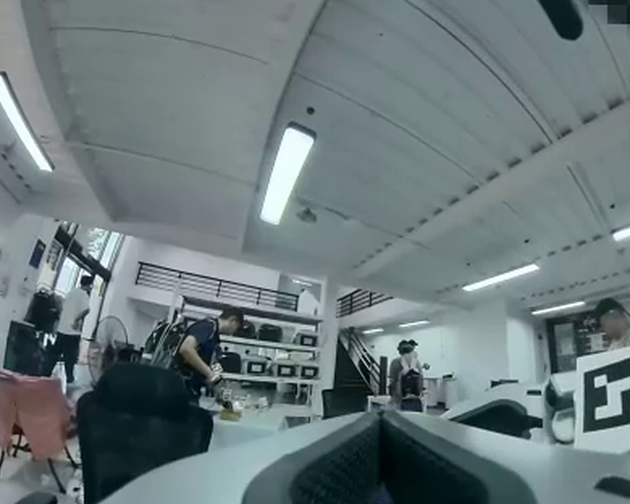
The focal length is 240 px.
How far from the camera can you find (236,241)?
3568 mm

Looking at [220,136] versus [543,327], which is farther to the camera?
[543,327]

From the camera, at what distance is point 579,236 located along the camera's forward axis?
6.517 feet

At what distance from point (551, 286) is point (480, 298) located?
1.492m

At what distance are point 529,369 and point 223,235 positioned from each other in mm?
6061

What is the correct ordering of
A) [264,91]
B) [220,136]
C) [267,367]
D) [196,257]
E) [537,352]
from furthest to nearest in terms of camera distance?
[196,257] > [537,352] > [267,367] > [220,136] > [264,91]

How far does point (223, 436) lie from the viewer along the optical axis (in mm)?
1669

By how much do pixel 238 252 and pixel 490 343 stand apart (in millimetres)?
4802

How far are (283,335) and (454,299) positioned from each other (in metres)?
3.458

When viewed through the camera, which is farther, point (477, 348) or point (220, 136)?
point (477, 348)

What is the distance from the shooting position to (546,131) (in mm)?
1245

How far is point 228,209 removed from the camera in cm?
287.2

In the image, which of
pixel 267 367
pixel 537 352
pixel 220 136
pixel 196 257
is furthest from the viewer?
pixel 196 257

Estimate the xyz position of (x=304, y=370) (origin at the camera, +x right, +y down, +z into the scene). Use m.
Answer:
(-0.182, 1.470, 2.861)

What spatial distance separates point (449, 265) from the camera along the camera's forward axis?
3.370 metres

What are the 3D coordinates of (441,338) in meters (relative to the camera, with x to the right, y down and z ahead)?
(2.759, 1.881, 4.624)

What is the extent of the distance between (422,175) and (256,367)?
276.2 centimetres

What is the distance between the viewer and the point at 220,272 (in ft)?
25.072

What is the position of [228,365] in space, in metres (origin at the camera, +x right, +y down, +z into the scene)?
(-1.066, 1.285, 2.695)

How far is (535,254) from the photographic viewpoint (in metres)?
2.593

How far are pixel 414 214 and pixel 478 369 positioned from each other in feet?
12.074

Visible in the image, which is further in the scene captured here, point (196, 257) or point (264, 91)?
point (196, 257)

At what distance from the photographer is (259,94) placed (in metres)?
1.606
